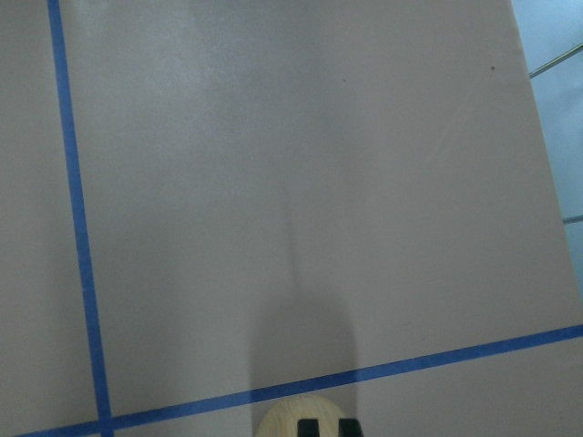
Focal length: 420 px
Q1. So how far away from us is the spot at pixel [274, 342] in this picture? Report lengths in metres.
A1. 0.343

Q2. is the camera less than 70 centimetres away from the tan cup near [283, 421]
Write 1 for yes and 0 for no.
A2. 1

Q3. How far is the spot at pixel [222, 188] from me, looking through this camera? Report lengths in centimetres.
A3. 35.3

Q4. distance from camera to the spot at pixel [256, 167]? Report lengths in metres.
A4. 0.357

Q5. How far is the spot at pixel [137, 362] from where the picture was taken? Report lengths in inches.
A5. 13.2

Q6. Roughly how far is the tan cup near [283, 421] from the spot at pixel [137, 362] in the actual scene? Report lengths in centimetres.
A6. 12.7

